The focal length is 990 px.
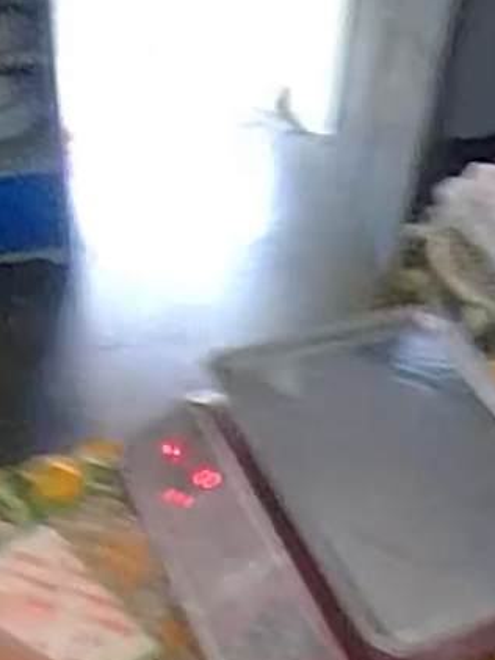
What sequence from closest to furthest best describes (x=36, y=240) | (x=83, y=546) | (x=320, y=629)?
1. (x=320, y=629)
2. (x=83, y=546)
3. (x=36, y=240)

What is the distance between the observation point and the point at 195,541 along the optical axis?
31.07 inches

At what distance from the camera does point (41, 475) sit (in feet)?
2.922

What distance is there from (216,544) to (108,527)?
0.103 m

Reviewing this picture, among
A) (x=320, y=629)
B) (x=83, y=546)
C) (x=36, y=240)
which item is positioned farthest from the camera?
(x=36, y=240)

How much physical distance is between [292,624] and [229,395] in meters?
0.229

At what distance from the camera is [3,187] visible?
6.719 feet

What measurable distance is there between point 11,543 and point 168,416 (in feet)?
0.576

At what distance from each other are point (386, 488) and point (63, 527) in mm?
277

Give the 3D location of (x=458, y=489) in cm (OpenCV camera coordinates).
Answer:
(17.7, 13.5, 82.1)

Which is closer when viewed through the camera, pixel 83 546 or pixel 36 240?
pixel 83 546

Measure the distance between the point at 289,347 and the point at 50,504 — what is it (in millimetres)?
250

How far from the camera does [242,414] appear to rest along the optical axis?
2.832ft

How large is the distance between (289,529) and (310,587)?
0.171 feet

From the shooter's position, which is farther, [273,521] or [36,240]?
[36,240]

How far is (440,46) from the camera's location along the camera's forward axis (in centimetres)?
272.3

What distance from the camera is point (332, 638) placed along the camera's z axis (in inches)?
27.22

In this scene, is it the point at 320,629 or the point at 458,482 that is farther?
the point at 458,482

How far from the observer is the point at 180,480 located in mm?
830

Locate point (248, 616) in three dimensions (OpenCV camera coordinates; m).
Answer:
(0.000, 0.216, 0.725)

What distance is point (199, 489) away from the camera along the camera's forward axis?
0.816 metres

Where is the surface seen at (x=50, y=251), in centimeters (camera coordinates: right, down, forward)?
(-39.8, -15.3, 205.3)

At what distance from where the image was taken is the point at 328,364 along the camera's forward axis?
0.859m
